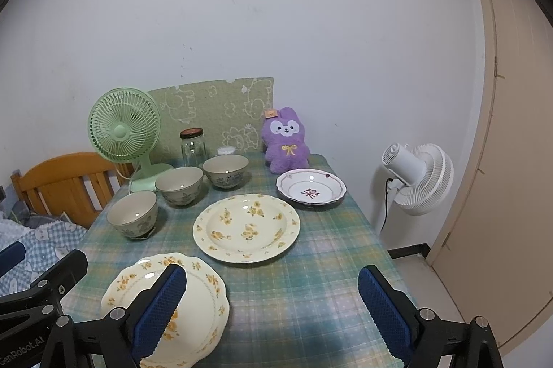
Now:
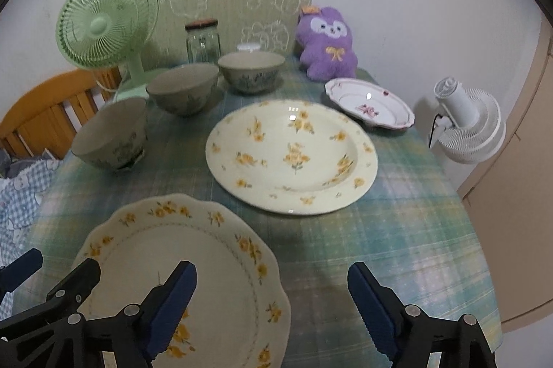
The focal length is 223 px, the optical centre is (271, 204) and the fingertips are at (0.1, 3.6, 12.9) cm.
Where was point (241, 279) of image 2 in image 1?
[208, 296]
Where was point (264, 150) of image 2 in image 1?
[230, 229]
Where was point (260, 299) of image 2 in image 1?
[217, 306]
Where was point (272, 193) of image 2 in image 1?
[228, 252]
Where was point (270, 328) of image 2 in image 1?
[219, 319]
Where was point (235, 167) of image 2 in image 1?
[209, 239]
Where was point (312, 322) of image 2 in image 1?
[249, 324]
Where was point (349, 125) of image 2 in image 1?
[286, 208]
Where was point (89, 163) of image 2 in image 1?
[120, 231]
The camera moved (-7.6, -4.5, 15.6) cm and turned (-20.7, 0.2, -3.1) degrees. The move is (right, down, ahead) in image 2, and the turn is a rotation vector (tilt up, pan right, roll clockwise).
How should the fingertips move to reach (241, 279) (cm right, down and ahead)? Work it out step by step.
Same point in image 1: (208, 296)
Lens distortion: too large to triangulate
Estimated depth ≈ 18.0 cm
Right of the camera ≈ -2.6 cm
Down from the camera ≈ 6.3 cm
Offset = (right, down, depth) − fingertips = (-2.6, 6.3, 18.0) − (0.1, 3.6, 12.9) = (-2.7, 2.7, 5.1) cm
If I closed now, would that point be between the fingertips? no
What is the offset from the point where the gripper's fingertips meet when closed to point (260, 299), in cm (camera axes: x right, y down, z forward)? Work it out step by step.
Same point in image 1: (217, 306)
Lens distortion: too large to triangulate
Estimated depth ≈ 16.5 cm
Right of the camera ≈ -0.9 cm
Down from the camera ≈ 7.6 cm
Offset = (right, down, depth) − fingertips = (-0.9, 7.6, 16.5) − (0.1, 3.6, 12.9) = (-1.0, 4.0, 3.6) cm
If I closed now, would that point be between the fingertips? no
